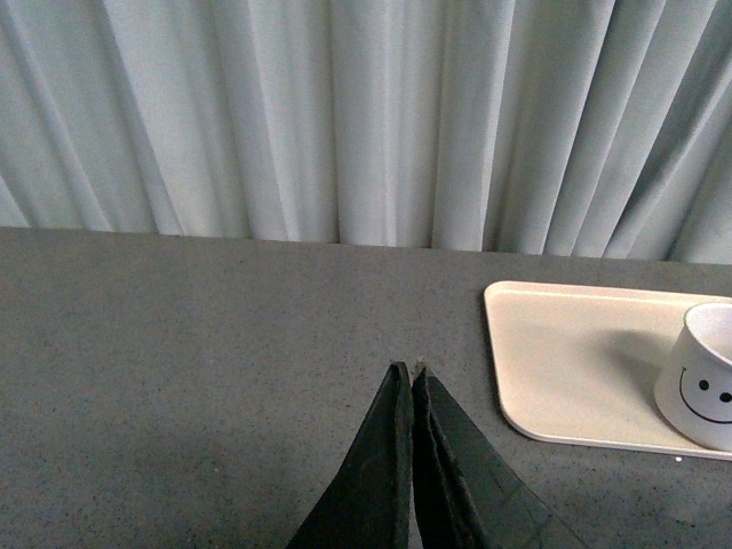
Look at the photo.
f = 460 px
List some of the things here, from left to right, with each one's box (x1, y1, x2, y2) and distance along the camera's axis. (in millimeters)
white curtain: [0, 0, 732, 264], 507 mm
beige rectangular tray: [484, 281, 732, 461], 438 mm
white smiley cup: [654, 303, 732, 451], 347 mm

